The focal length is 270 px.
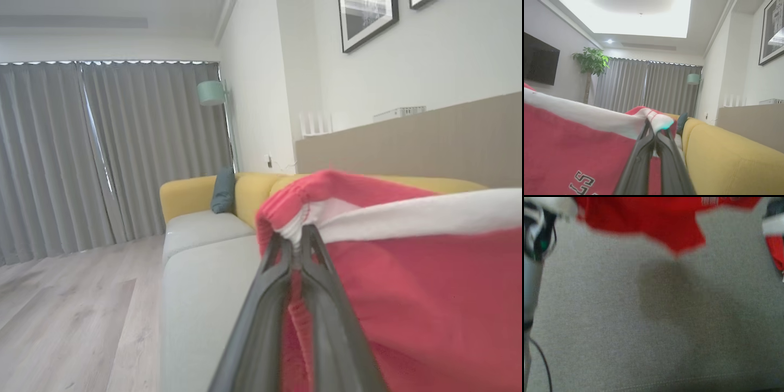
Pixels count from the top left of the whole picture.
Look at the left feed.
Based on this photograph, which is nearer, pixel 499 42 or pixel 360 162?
pixel 499 42

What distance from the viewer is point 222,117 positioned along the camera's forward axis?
3.831 metres

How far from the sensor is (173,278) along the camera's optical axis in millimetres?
1161

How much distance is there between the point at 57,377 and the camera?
1.166 meters

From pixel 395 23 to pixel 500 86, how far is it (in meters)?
0.622

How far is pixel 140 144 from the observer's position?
3549mm

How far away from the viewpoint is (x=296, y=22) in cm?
185.7

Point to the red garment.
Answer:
(462, 283)

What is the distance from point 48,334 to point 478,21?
2.510m

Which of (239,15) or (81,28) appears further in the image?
(81,28)

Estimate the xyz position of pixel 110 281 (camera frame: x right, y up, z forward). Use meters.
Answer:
(-1.192, -0.688, 2.224)

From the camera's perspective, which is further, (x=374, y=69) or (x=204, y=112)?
(x=204, y=112)

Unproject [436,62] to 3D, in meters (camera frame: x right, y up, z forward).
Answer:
(0.750, 0.576, 1.059)

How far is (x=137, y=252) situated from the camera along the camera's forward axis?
2958 millimetres

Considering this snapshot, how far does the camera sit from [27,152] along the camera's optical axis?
317.0 cm

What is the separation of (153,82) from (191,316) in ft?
11.359

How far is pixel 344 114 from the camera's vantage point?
5.686 ft

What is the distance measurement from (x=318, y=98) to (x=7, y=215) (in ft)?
11.623
